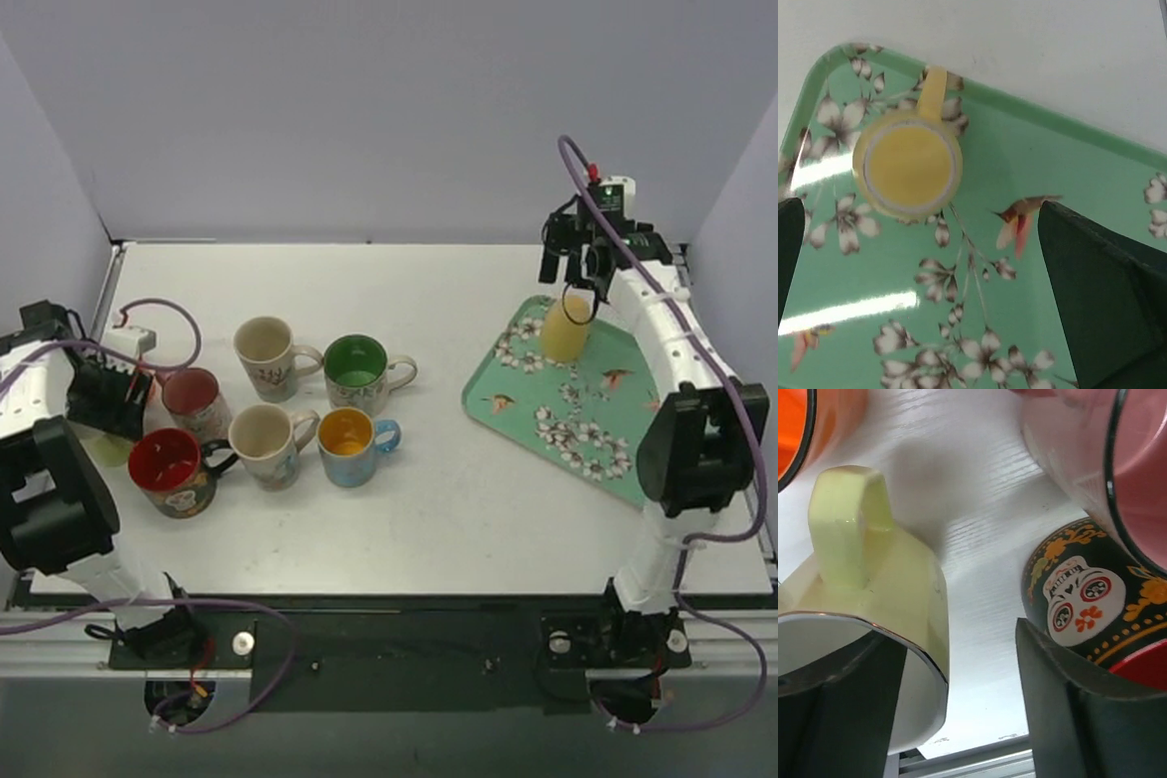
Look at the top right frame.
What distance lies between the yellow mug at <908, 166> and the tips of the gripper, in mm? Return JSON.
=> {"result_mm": 80}
